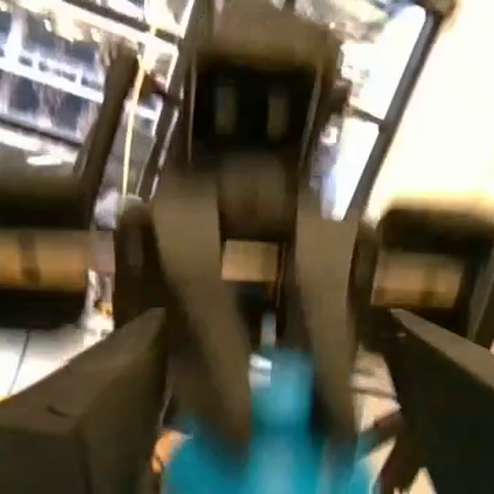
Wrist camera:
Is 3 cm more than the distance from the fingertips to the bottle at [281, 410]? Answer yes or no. yes
